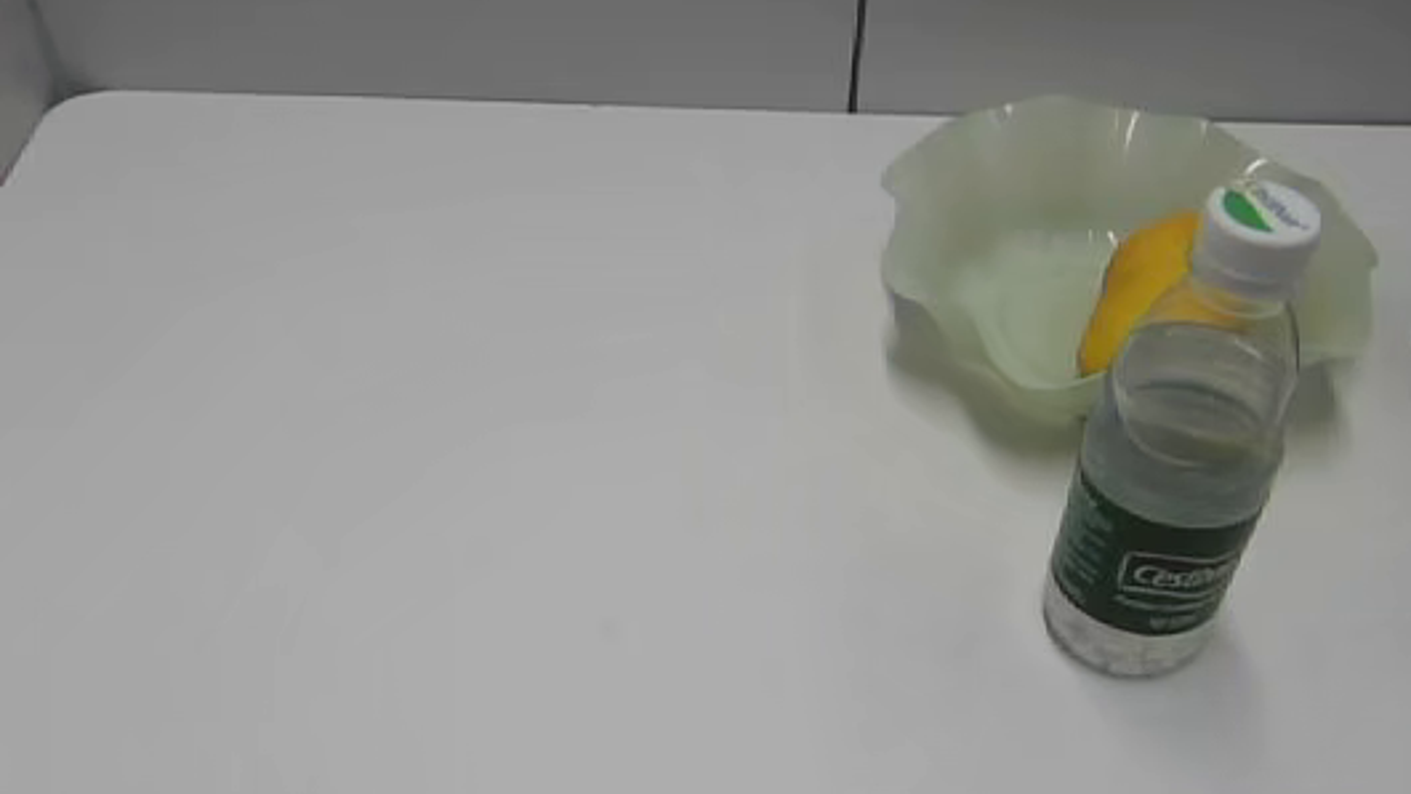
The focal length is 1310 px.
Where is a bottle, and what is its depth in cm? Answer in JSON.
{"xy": [1180, 459], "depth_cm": 38.4}
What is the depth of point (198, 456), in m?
0.487
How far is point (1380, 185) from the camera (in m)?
0.704
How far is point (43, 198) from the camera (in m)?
0.587
